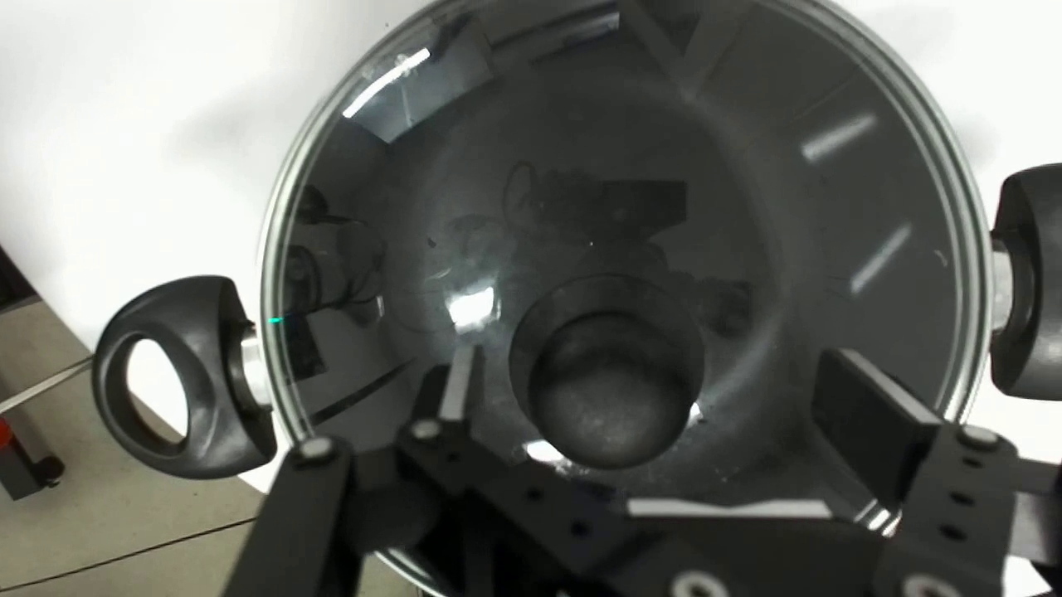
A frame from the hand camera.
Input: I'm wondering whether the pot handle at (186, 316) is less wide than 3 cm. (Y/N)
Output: N.
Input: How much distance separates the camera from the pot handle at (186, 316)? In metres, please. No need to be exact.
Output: 0.23 m.
